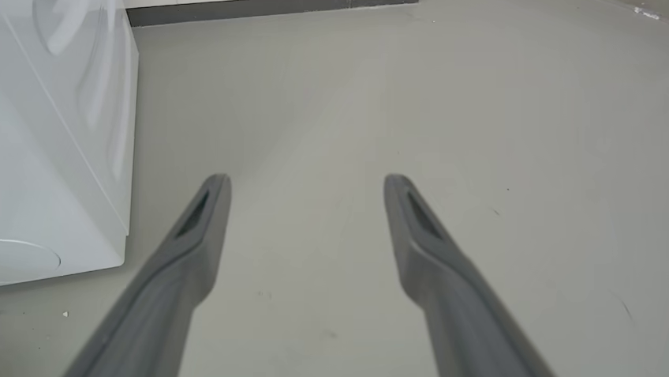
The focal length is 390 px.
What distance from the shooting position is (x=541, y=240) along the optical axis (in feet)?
2.015

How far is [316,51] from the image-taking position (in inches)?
32.31

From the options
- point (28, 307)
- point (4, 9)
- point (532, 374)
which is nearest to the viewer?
point (532, 374)

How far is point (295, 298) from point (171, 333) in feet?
1.517

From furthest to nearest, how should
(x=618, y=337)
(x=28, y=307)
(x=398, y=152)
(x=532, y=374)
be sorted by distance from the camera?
(x=398, y=152) > (x=618, y=337) > (x=28, y=307) > (x=532, y=374)

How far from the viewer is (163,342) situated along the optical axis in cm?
6.8

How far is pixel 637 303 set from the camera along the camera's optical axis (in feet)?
1.869

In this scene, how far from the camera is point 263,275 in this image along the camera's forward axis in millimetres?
530

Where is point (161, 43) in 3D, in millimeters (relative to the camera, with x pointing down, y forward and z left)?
(-312, 791, 374)

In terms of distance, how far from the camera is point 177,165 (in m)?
0.615

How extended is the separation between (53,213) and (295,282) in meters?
0.299

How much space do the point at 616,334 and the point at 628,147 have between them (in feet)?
1.254

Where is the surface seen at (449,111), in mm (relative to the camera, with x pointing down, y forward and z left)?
(-150, 758, -219)

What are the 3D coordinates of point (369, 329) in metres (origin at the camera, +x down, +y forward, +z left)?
(0.178, 0.508, -0.043)

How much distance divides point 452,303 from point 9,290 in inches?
23.55

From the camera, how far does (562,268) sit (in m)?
0.589

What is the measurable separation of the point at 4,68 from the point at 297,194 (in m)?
0.414

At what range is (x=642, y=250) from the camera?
2.042 ft

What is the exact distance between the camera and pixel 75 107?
0.373 meters

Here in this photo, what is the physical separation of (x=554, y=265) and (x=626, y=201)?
20.6 cm

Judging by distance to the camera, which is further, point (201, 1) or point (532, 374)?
point (201, 1)

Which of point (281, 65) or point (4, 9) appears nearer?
point (4, 9)

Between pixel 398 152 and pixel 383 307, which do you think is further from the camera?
pixel 398 152
